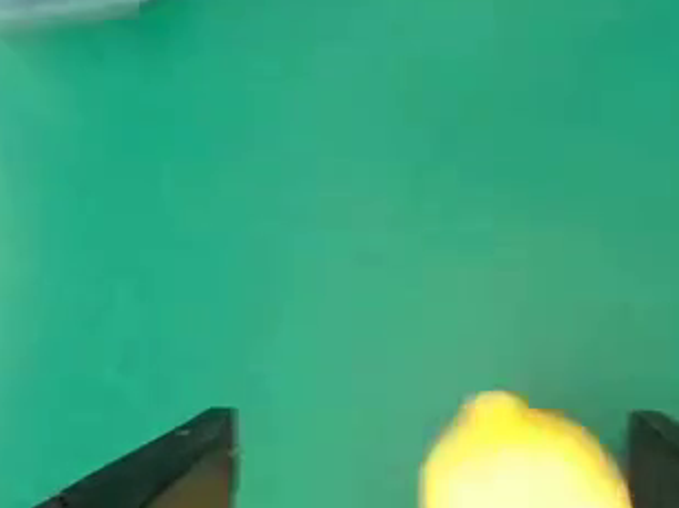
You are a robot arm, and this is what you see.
The camera is separated from pixel column 131, row 133 by 307 mm.
The camera is separated from pixel column 496, row 118 by 259 mm.
The camera is separated from pixel column 638, row 71 by 249 mm.
The camera is separated from pixel column 206, row 376 by 258 mm.
The camera is separated from pixel column 657, row 162 by 235 mm.
The camera is separated from pixel column 257, row 104 by 293 mm.
